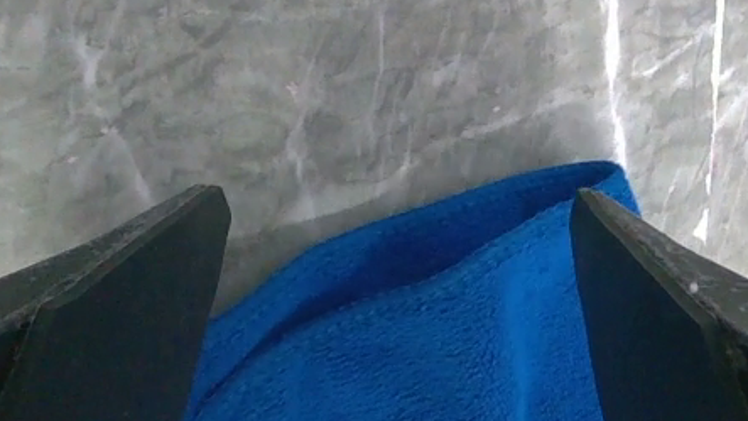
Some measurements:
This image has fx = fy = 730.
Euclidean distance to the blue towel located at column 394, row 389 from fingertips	2 inches
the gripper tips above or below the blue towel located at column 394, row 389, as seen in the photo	above
